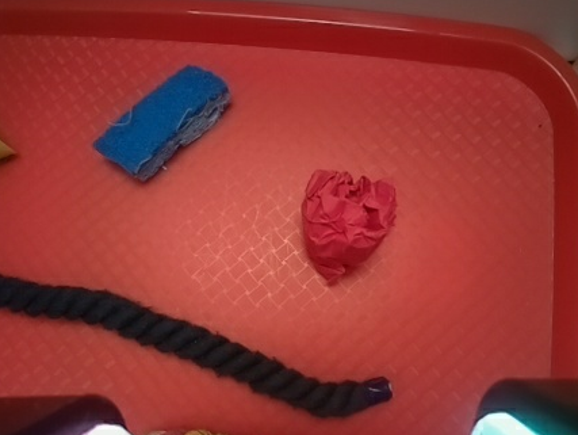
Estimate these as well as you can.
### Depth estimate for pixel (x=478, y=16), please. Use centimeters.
25

